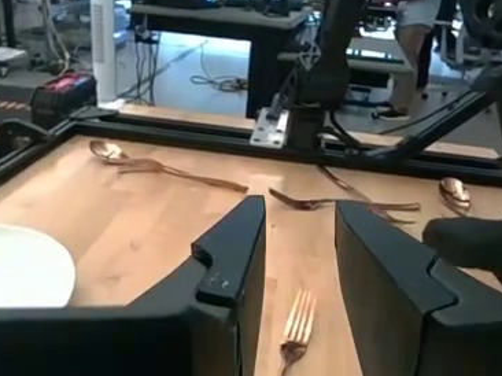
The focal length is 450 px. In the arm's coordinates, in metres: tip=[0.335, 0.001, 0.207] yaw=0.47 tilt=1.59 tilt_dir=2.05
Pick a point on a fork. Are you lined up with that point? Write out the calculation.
Fork: at (298, 327)
Where the gripper would land if lowered vertically: below the image
Error right in the image ≈ 0.027 m
Error up in the image ≈ 0.204 m
Image right, in the arm's axes = (cos(yaw), sin(yaw)) = (cos(0.47), sin(0.47)) = (0.892, 0.453)
Image up, in the arm's axes = (-sin(yaw), cos(yaw)) = (-0.453, 0.892)
Move = error right × image right + error up × image up = 0.027 × (0.892, 0.453) + 0.204 × (-0.453, 0.892) = (-0.068, 0.194) m
Goal = tip + move = (0.335, 0.001) + (-0.068, 0.194) = (0.267, 0.195) m
Length of the move = √((-0.068)² + 0.194²) = 0.206 m
Lined up (within 0.02 m)? 0.206 ≥ 0.02, so no
